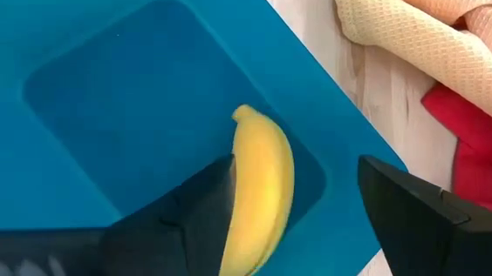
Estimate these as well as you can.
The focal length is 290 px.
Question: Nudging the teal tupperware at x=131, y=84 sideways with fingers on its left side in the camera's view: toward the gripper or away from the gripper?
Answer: toward the gripper

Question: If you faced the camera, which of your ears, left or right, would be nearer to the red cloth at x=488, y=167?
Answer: left

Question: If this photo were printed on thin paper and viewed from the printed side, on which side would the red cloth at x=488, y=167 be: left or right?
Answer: right

